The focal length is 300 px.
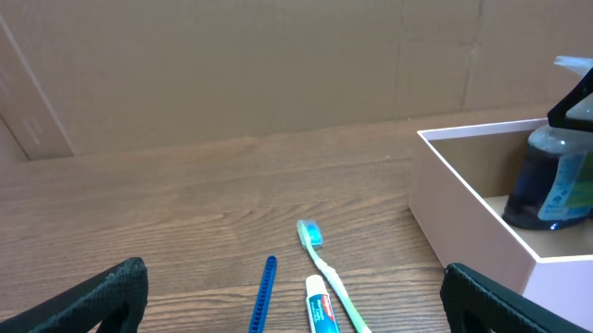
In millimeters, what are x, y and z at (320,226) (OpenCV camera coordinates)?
(27, 70, 361)

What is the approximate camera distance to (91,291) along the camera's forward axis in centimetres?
7.0

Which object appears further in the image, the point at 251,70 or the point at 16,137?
the point at 16,137

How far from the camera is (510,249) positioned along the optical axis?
190 mm

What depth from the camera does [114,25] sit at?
0.49m

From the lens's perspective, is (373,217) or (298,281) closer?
(298,281)

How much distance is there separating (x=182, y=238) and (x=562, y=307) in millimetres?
354

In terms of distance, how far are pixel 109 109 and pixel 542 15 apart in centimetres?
81.3

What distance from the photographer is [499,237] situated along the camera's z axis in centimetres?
20.1

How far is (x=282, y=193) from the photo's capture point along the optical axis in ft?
1.40

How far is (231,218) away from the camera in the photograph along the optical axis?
38.9cm

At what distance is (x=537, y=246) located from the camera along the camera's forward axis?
30.2 cm

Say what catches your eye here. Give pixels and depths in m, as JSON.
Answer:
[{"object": "dark blue bottle", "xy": [547, 180], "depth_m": 0.289}]

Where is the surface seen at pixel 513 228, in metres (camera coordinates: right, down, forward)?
(0.237, 0.066, 0.327)

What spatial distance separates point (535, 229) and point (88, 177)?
65.9cm

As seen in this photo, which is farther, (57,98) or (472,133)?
(57,98)

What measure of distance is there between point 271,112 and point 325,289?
1.306 ft

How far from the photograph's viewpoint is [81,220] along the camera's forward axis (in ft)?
1.36
